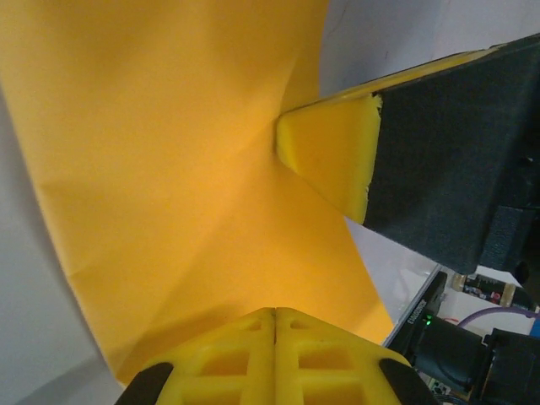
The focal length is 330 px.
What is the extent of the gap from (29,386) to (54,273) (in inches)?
1.04

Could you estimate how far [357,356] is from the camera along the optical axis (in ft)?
0.21

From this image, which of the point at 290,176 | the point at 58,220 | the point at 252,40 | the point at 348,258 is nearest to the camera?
the point at 58,220

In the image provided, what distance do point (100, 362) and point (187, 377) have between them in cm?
4.0

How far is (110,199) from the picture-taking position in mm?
75

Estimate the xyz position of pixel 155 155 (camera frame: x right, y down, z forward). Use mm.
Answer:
(-28, -11, 80)

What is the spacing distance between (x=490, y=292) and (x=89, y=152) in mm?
584

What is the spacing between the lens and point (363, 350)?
6.7 cm

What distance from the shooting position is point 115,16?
6.5 cm

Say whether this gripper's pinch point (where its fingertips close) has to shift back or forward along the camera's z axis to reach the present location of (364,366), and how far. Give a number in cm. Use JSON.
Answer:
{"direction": "back", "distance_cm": 3.3}

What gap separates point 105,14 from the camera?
6.4cm

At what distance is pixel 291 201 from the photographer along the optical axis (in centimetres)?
12.9

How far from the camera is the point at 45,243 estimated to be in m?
0.07

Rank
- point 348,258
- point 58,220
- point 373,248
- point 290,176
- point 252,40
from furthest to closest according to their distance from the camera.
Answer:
1. point 373,248
2. point 348,258
3. point 290,176
4. point 252,40
5. point 58,220

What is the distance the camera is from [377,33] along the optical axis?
0.477 ft

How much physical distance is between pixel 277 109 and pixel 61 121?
64 mm

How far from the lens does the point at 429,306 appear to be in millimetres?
395

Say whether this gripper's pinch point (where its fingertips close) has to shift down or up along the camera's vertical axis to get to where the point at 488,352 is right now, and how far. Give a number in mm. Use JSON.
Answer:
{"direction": "down", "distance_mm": 111}

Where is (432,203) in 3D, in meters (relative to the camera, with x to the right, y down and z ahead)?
(0.042, 0.000, 0.087)

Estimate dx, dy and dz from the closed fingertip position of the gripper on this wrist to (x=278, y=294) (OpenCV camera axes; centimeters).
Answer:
(0.2, 0.4, 4.5)

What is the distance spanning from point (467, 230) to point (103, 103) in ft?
0.30

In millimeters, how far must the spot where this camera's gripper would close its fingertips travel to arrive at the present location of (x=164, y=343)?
35

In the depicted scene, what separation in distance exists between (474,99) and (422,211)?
0.03 meters

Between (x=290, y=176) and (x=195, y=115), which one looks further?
(x=290, y=176)

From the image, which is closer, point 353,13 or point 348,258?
point 353,13

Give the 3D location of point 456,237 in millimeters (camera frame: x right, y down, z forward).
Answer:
(50, 10, 89)
